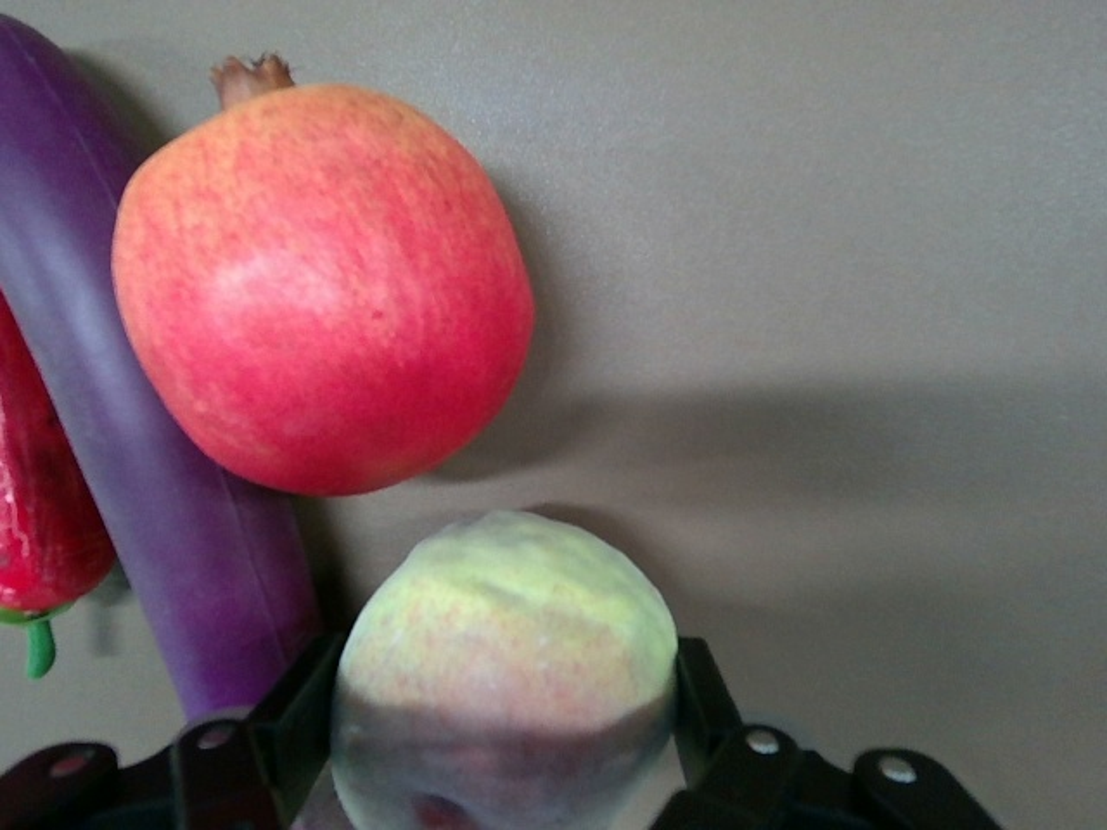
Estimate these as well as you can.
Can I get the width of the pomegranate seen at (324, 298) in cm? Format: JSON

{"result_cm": 7.1}

